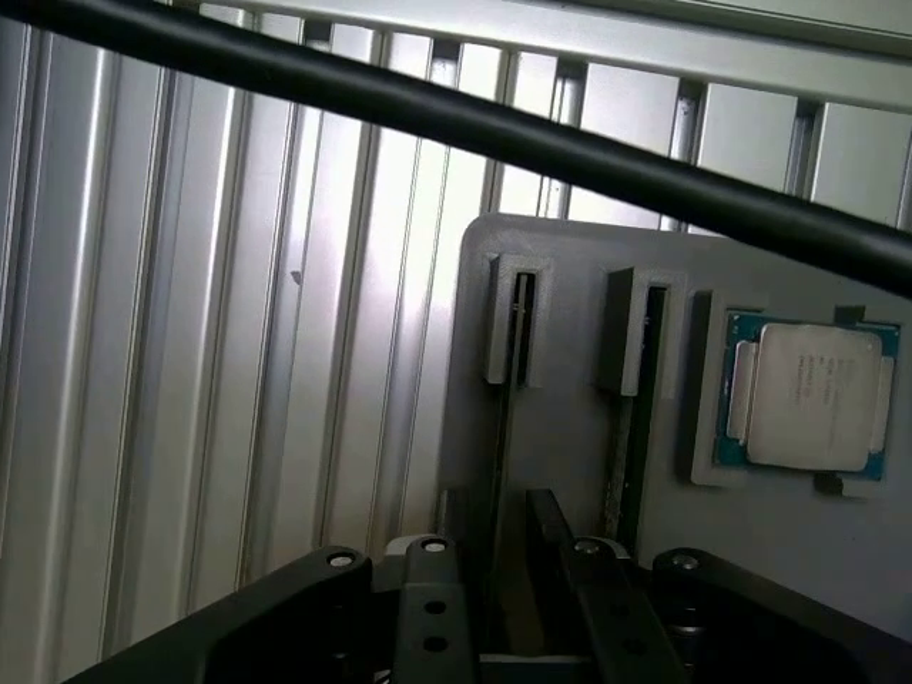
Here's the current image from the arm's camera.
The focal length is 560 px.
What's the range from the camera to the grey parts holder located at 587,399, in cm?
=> 17.3 cm
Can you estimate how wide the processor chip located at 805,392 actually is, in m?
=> 0.051 m
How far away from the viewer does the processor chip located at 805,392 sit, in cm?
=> 16.2 cm
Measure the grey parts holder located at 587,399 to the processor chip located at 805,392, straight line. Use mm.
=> 62 mm
